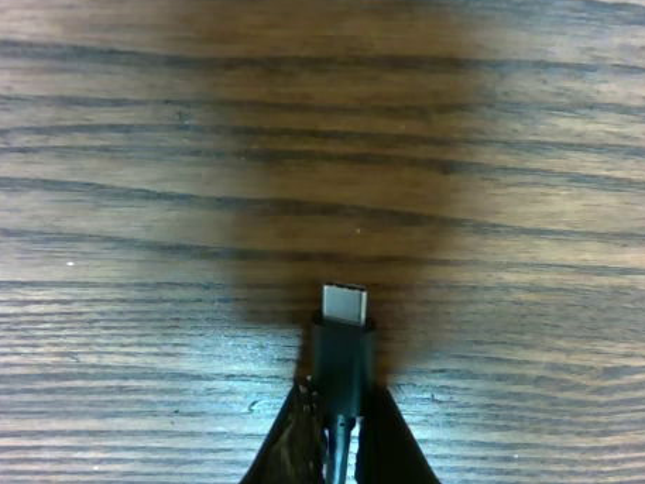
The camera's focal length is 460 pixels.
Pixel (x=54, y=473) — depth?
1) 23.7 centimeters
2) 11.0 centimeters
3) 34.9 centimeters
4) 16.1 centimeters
2
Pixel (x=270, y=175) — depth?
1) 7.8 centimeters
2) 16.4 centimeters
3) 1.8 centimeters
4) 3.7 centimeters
1
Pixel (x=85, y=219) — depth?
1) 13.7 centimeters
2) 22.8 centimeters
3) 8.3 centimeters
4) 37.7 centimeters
3
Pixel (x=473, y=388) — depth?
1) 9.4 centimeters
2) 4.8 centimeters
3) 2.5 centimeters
1
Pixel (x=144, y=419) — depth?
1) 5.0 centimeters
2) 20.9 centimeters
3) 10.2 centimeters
3
